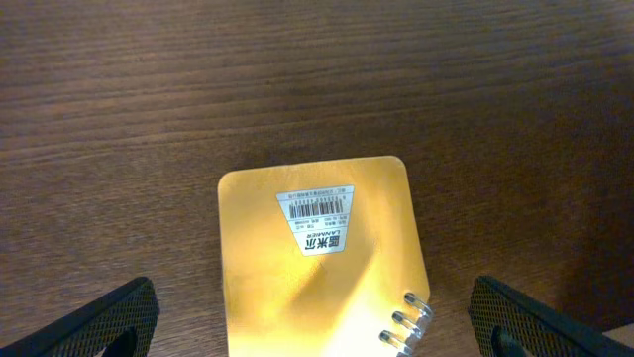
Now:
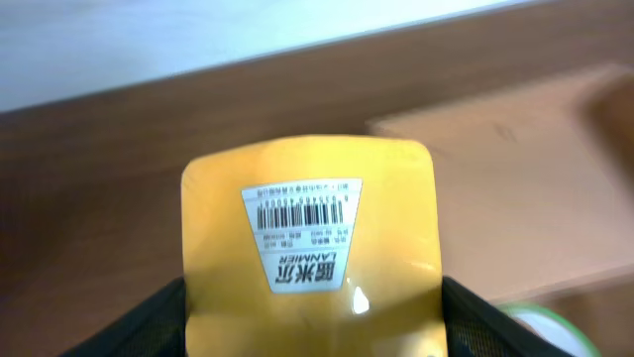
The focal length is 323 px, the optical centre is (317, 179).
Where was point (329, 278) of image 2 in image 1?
moved
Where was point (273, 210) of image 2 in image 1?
moved
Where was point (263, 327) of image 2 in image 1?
moved
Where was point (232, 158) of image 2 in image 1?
moved
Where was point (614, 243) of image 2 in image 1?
out of view
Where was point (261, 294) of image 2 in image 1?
moved
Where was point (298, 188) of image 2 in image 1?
moved
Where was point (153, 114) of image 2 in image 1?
out of view
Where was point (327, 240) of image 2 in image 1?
moved
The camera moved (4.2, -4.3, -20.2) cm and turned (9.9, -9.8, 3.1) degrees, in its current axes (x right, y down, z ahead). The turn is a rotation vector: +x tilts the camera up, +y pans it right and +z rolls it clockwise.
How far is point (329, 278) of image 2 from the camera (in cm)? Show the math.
Same point in image 1: it moved, so can't triangulate
Depth ≈ 7.8 cm
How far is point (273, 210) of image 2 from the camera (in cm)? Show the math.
Same point in image 1: it moved, so can't triangulate
Depth ≈ 8.1 cm
